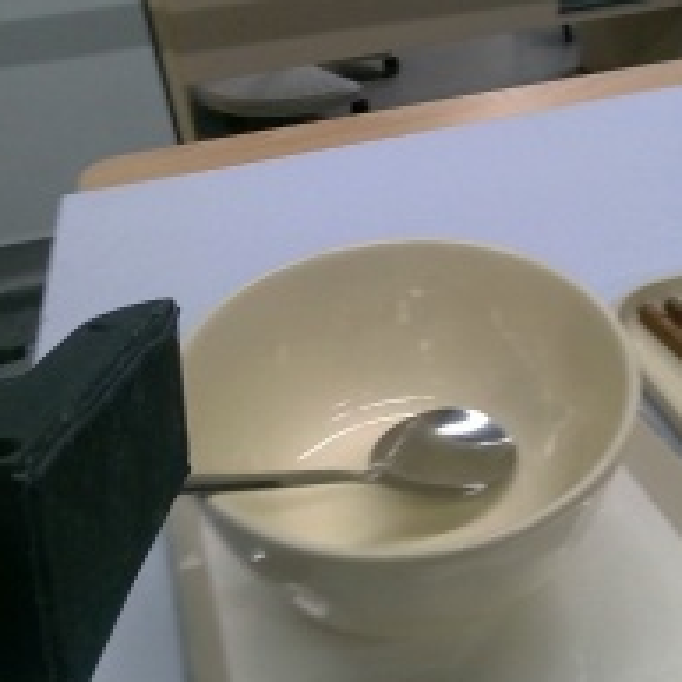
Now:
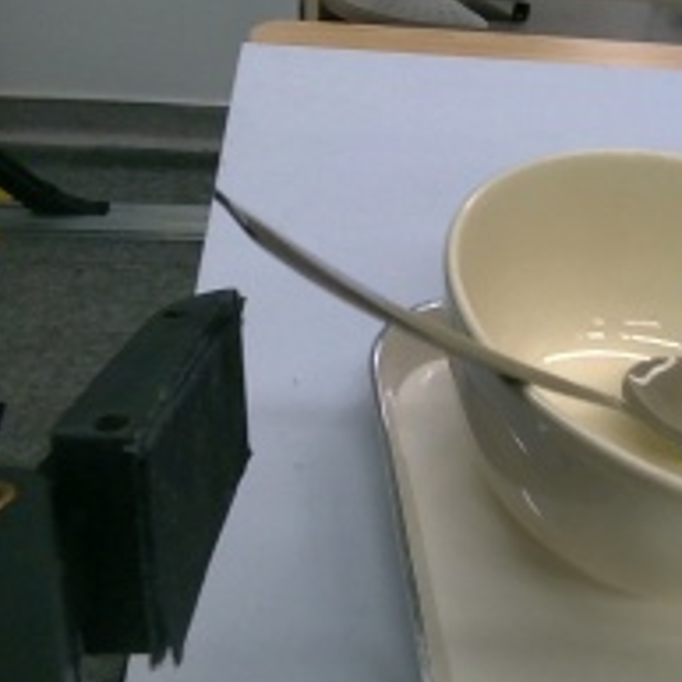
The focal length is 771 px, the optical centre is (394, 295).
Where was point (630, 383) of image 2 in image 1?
[380, 450]
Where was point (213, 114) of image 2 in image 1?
hidden
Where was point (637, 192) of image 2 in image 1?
[359, 281]
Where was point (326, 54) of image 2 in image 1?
[140, 189]
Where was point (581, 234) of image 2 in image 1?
[319, 329]
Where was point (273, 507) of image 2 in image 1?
hidden
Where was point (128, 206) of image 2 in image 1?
hidden
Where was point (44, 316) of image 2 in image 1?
out of view
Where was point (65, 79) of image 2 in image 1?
out of view
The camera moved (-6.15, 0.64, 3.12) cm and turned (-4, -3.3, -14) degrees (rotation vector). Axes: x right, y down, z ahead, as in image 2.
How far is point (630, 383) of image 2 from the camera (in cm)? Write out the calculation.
In image 1: (380, 450)
Lens distortion: small
Corrected for the turn = (380, 450) rotated by (4, 3.3, 14) degrees = (394, 393)
Shift in x = 394 − 630 = -236 px
Pixels from centre = 394 − 394 = 0 px
Depth = (focal length × move right − pixels from centre × move ahead) / shift = (771 × (-6.15) − 0 × 3.12) / (-236) = (-4741.65 − 0) / (-236) = -4741.65 / (-236) = 20.1 cm
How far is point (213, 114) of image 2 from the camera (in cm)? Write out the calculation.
In image 1: hidden, so can't triangulate
Depth by eye ≈ 147.5 cm
